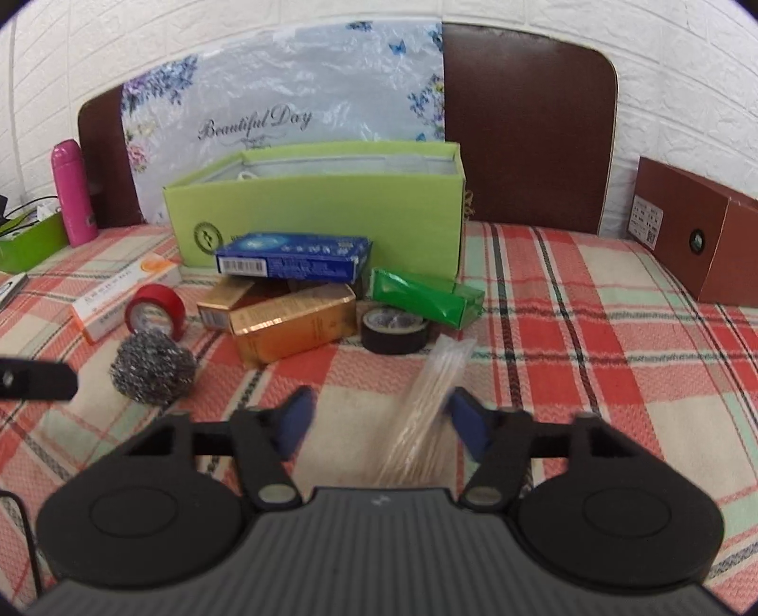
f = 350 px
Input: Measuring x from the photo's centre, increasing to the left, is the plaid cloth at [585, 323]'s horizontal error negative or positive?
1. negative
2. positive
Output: 1. negative
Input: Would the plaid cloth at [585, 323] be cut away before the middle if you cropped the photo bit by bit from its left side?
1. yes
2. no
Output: 2. no
